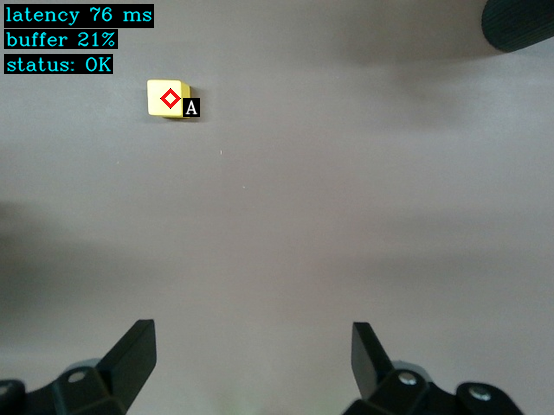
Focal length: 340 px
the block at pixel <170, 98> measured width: 6.3 cm
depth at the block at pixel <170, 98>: 48.6 cm
